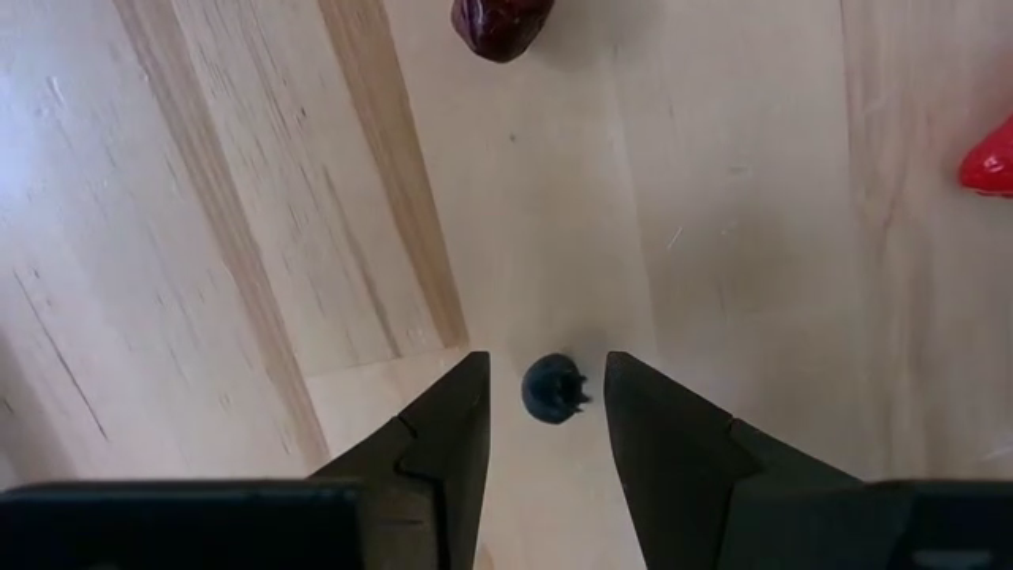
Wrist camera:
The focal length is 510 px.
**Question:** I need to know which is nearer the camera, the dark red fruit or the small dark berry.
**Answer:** the dark red fruit

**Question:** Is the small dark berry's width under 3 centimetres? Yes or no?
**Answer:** yes

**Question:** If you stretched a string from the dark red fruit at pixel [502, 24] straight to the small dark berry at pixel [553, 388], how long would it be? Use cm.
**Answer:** about 7.5 centimetres

